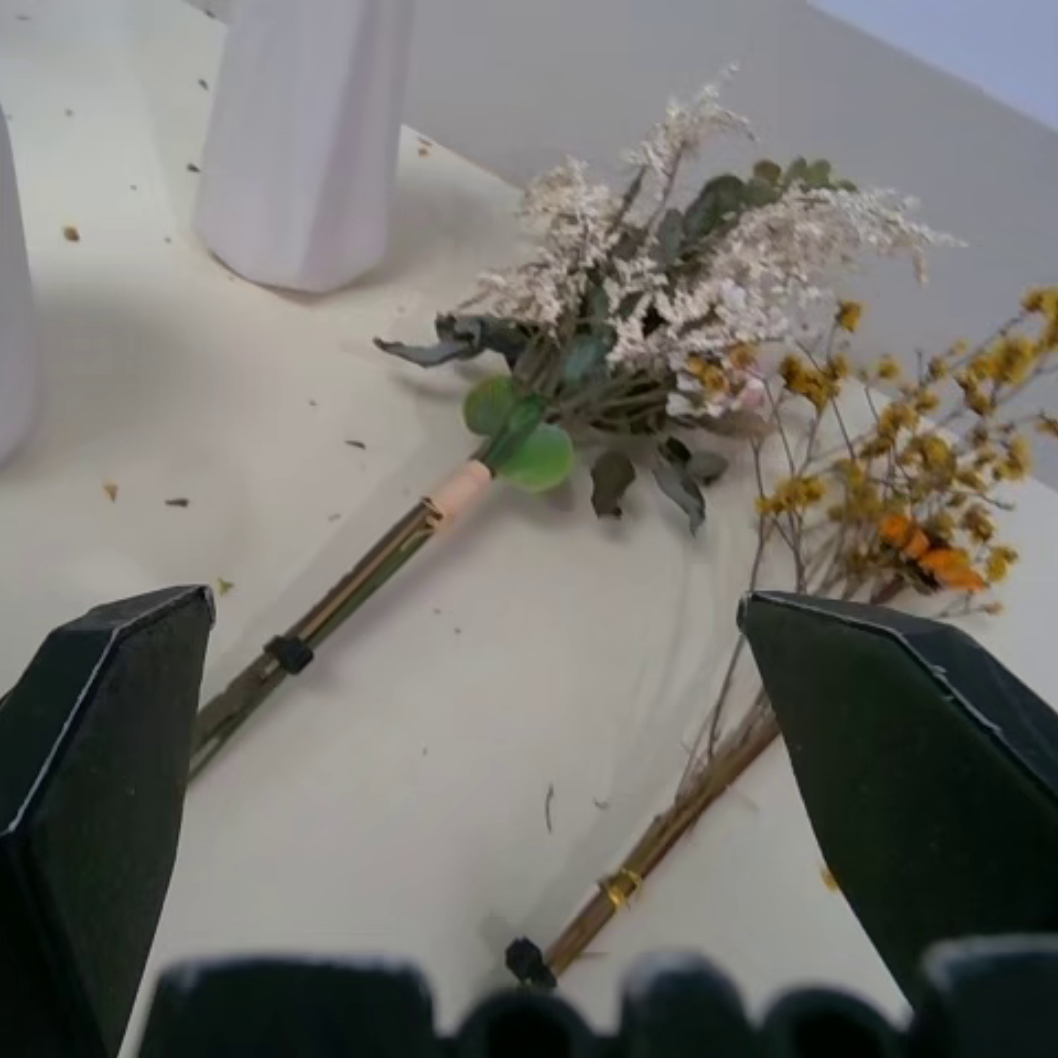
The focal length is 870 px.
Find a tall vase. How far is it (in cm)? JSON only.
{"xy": [303, 131], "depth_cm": 31.2}
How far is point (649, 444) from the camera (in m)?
0.35
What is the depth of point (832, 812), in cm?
8.6
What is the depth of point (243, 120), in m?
0.31
